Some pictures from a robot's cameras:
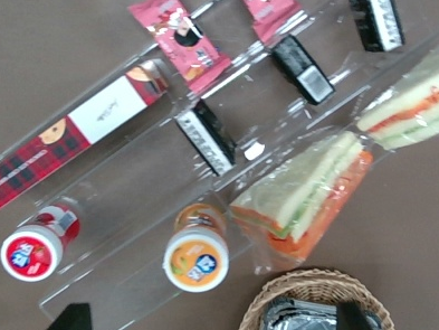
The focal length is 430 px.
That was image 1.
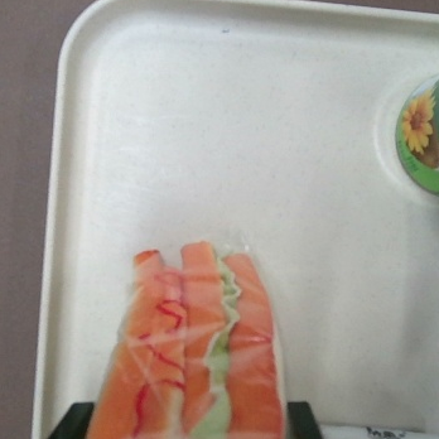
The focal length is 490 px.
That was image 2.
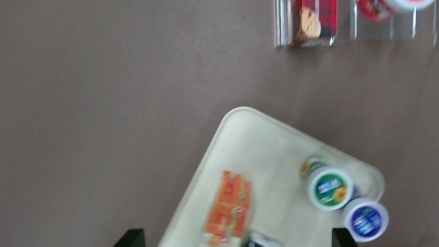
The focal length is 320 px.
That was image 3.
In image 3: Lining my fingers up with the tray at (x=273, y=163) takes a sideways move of 2.7 cm to the right.
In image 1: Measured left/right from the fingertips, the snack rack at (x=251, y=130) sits 1.7 cm to the right.
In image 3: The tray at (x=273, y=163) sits 47.3 cm from the camera.
